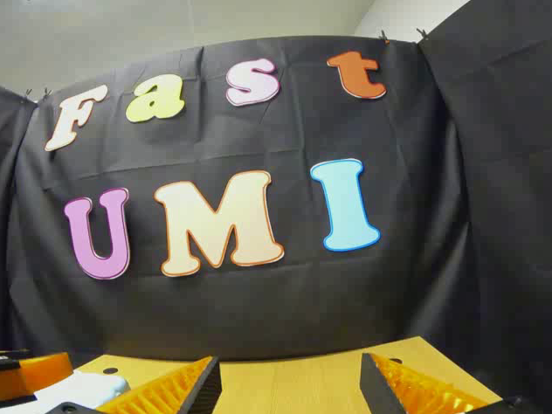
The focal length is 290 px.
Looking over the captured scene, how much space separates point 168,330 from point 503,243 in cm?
110.3

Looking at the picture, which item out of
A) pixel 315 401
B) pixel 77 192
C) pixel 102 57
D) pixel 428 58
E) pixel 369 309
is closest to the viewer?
pixel 315 401

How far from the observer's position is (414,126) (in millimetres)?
905

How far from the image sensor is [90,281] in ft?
2.57

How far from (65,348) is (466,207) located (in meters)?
1.63

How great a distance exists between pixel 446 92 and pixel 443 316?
97.8 centimetres

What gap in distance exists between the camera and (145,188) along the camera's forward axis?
87.4cm

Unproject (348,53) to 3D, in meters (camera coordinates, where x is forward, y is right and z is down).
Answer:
(1.092, 0.320, -0.818)

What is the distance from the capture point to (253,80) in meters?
1.05

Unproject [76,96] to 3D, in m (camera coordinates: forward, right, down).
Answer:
(1.072, -1.031, -0.686)

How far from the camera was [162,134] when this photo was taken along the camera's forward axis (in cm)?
94.8

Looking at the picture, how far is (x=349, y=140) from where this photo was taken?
91.5 centimetres

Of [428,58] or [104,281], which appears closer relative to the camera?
[104,281]

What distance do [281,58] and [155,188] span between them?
824mm

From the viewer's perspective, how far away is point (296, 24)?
149.5 centimetres

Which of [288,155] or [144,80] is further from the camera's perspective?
[144,80]

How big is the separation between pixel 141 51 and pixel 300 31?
1.02 meters

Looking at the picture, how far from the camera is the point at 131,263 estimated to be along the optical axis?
0.80 metres

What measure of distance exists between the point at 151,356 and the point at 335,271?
0.69 m

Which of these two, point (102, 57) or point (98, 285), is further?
point (102, 57)

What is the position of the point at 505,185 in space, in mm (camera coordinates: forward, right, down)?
(660, 708, -102)

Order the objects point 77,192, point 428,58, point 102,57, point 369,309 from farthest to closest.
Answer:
point 102,57
point 428,58
point 77,192
point 369,309

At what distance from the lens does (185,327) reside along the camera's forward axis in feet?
2.48
